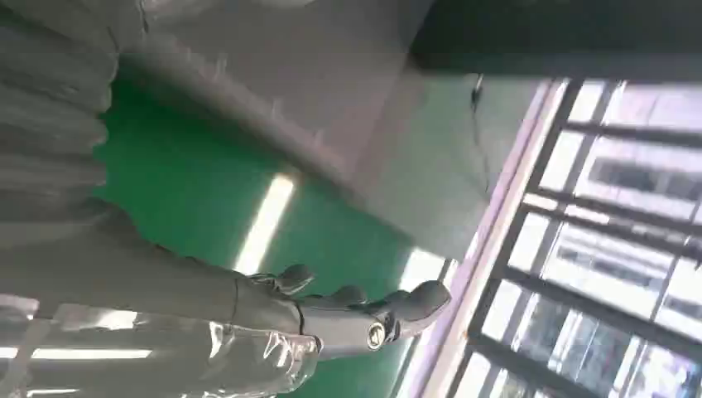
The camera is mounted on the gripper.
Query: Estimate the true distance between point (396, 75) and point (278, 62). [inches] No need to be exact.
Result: around 5 in
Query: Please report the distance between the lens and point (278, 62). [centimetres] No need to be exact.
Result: around 24 cm
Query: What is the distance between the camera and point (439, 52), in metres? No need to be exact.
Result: around 0.32 m
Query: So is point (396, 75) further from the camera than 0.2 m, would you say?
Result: yep
